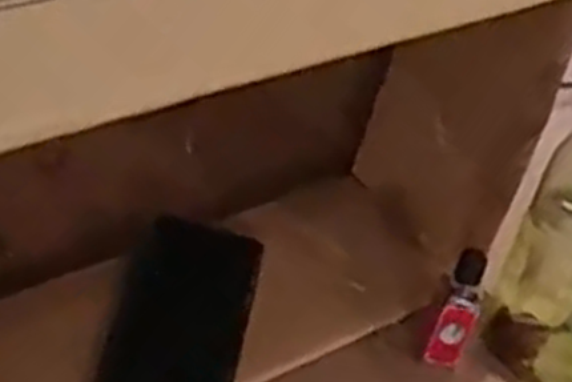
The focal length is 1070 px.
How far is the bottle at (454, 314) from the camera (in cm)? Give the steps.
Endpoints: (481, 250), (436, 366)
True size: about 7.8 cm
Apparent size = sqrt((481 - 436)^2 + (366 - 250)^2) = 124 px
Distance from the camera = focal length * true size / apparent size = 1070 * 7.8 / 124 = 67.3 cm
